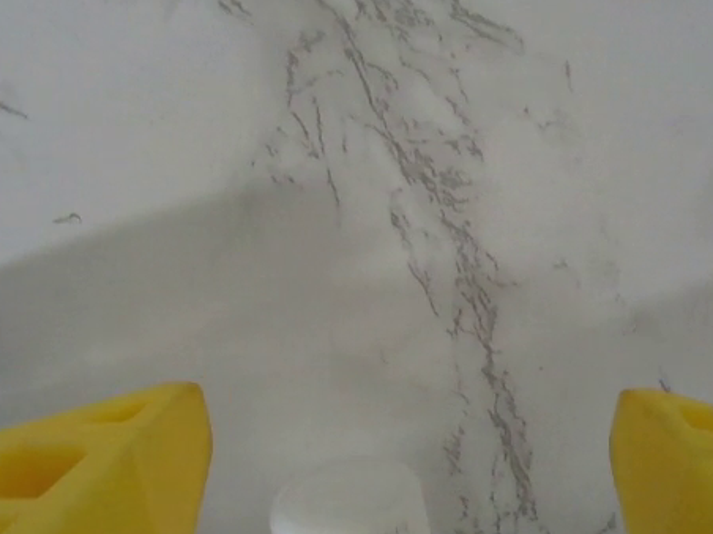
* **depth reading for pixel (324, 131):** 5.7 inches
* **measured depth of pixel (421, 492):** 6.3 inches
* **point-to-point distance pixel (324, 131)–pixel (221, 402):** 2.6 inches
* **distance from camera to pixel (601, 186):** 6.4 inches
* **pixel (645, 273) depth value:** 6.7 inches
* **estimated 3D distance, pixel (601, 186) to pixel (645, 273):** 1.1 inches
